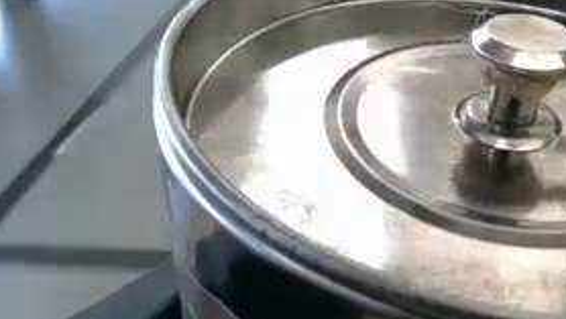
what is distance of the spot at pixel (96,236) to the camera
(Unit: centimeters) 197
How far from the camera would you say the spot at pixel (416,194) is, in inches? 3
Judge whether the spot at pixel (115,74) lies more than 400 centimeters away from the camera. no
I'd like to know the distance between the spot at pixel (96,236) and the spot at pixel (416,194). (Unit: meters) 1.97
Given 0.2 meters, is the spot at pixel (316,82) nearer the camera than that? yes
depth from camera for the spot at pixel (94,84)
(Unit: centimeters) 274
